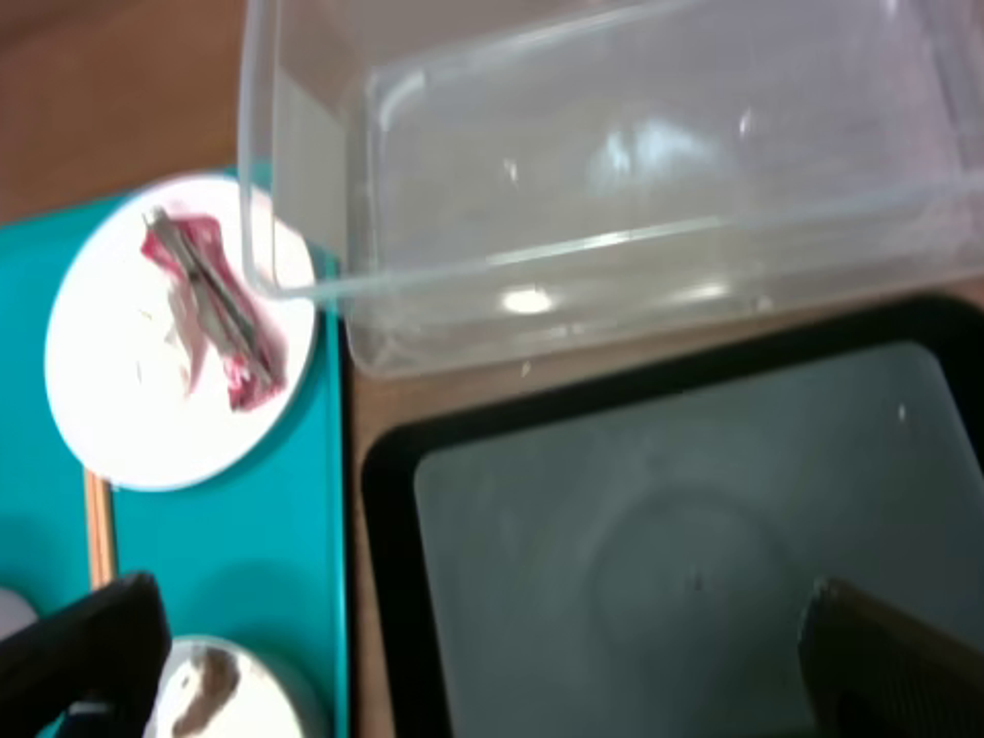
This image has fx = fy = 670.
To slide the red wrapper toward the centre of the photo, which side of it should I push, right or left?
left
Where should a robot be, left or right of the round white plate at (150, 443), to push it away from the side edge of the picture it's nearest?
left
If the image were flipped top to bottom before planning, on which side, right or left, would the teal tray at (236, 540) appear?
left
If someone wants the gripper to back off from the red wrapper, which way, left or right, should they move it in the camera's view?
right
